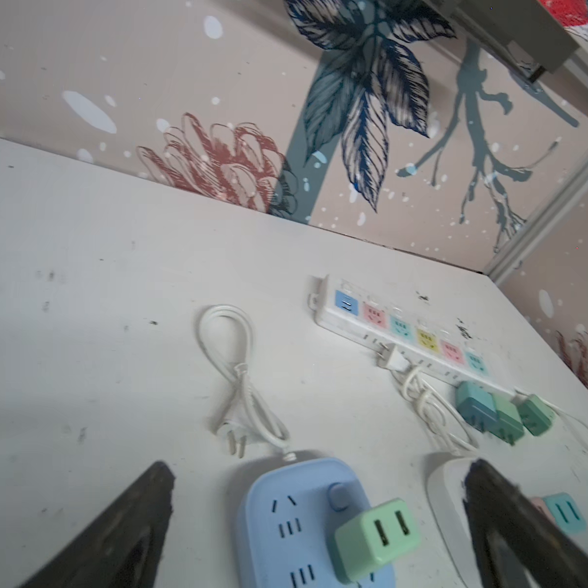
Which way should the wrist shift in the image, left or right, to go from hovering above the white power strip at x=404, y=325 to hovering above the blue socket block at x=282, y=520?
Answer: left
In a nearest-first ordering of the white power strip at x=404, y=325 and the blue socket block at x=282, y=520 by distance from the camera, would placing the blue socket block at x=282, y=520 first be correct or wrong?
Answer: correct
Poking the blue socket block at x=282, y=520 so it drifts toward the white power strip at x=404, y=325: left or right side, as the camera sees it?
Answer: left
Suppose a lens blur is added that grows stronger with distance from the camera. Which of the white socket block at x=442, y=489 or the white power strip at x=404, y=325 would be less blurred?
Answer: the white socket block
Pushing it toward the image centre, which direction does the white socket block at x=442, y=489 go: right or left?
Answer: left
